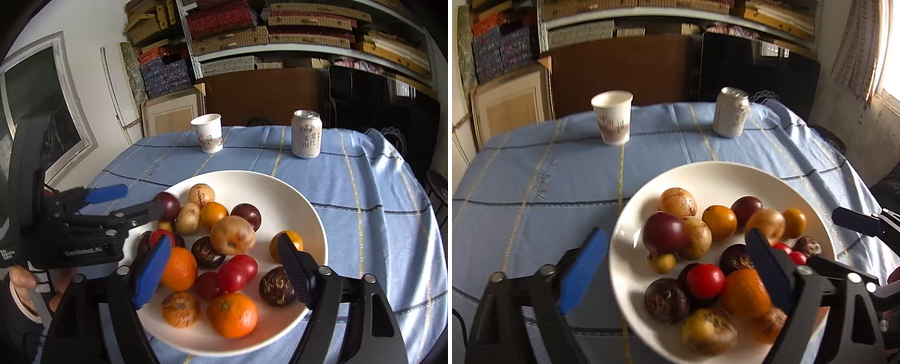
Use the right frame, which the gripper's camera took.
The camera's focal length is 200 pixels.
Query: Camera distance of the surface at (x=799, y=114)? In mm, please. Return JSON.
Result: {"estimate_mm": 1235}
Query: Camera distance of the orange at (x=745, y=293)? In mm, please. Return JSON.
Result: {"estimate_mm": 126}
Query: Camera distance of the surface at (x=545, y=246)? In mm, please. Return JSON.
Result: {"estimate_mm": 194}
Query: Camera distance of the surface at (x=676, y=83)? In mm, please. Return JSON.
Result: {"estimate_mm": 1064}
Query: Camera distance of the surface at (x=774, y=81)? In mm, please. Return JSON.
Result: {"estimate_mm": 1060}
